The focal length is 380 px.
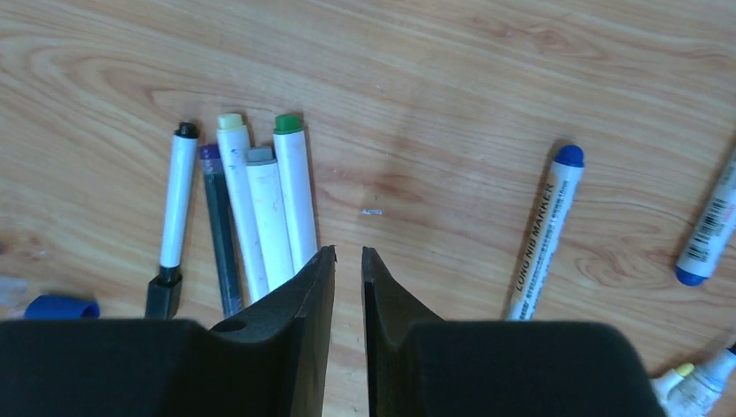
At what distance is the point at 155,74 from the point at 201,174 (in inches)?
1.83

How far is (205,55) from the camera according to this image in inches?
6.19

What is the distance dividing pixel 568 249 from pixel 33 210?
0.869ft

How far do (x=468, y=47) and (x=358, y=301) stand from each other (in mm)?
128

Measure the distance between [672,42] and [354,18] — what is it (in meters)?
0.12

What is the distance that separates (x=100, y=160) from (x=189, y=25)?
3.11 inches

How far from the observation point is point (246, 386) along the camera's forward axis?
0.165 feet

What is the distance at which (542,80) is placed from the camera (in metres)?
0.15

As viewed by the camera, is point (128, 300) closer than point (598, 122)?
No

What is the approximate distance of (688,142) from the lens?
0.509ft

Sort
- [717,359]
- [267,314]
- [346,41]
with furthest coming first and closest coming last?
[717,359], [346,41], [267,314]

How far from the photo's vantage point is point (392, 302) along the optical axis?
0.09 meters

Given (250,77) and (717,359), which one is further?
(717,359)

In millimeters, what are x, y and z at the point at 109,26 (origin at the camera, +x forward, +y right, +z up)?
(156, -109, 76)

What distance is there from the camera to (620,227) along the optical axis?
17.0 centimetres

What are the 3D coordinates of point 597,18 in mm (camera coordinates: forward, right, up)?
(142, 87, 72)

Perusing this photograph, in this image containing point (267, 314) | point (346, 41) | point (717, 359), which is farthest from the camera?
point (717, 359)

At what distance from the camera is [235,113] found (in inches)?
6.47

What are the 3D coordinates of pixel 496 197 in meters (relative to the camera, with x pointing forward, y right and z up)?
(0.169, 0.057, 0.005)

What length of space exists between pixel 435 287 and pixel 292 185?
0.09 m

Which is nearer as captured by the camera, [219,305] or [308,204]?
[308,204]

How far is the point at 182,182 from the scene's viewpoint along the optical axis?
0.558ft

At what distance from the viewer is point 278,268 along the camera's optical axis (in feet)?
0.58
